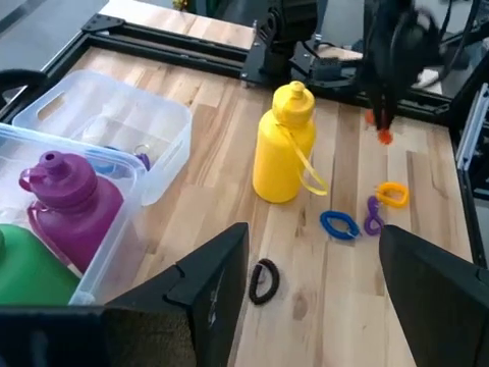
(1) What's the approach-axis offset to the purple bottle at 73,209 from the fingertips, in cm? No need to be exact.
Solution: 16cm ahead.
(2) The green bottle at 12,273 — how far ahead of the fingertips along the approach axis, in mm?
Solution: About 124mm.
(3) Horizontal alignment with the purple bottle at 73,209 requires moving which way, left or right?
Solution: From what I can see, left.
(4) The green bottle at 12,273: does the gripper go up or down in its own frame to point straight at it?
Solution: It's down in the gripper's frame.
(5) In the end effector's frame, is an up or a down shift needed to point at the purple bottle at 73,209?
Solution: Go down.
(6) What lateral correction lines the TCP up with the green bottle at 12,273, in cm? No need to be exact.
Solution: Estimate: 23cm left.
